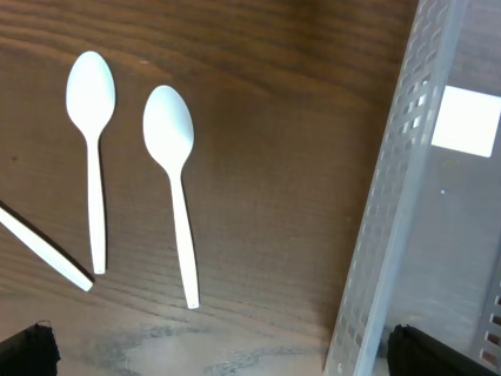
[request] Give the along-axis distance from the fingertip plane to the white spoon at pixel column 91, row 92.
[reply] I'd say 22.5 centimetres.
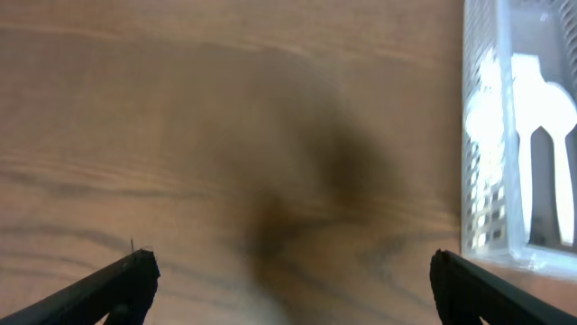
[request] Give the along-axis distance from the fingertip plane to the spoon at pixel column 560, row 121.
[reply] I'd say 20.6 centimetres.
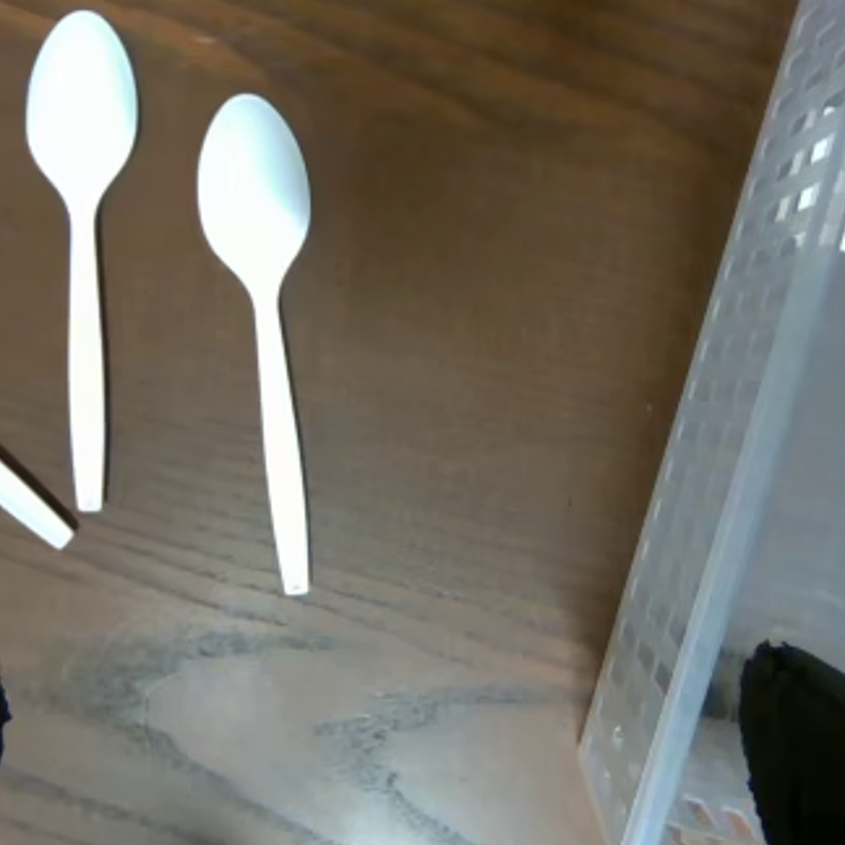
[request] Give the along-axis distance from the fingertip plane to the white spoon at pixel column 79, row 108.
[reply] I'd say 22.4 centimetres.
